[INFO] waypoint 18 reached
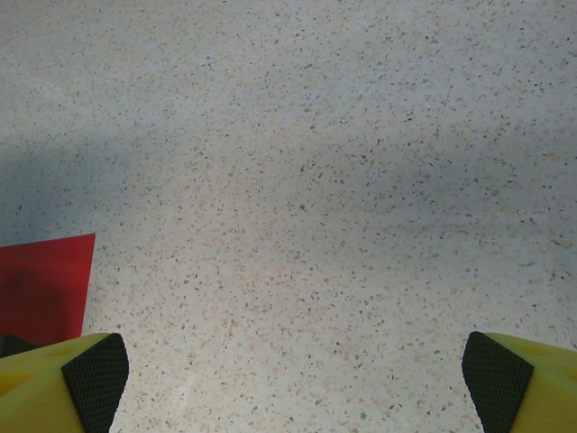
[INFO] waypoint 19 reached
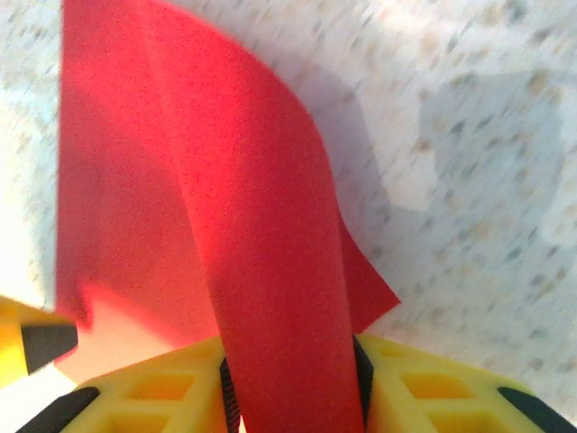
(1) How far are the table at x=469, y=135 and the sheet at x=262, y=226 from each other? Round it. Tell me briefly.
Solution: 2 in
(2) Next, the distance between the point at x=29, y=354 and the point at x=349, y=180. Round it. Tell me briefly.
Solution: 6 in or so.
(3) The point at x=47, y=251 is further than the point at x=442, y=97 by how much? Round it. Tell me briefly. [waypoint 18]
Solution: About 3 in further away.
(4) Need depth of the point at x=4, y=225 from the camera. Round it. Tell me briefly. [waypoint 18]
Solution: Close to 15 in.
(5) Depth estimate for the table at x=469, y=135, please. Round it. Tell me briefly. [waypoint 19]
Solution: I'd estimate 3 in.
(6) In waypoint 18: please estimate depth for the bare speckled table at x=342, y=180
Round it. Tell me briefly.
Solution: 10 in from the camera.
